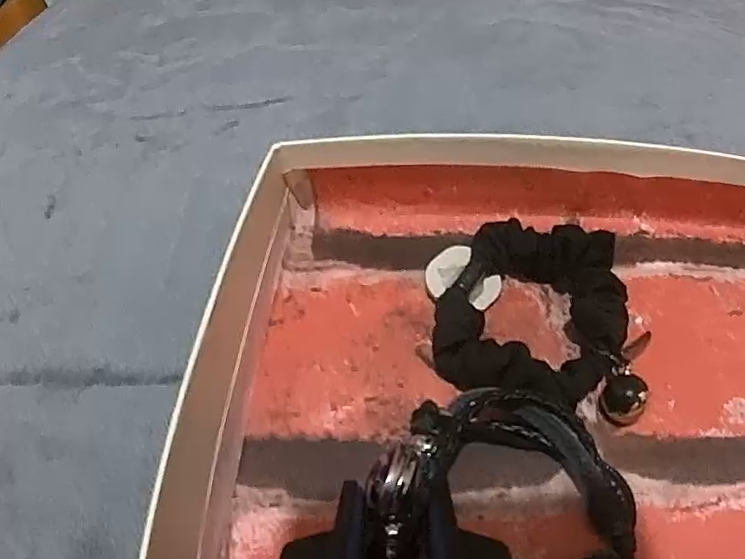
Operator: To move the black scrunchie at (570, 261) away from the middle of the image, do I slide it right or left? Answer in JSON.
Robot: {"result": "right"}
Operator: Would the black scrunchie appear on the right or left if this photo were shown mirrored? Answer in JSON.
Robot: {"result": "left"}
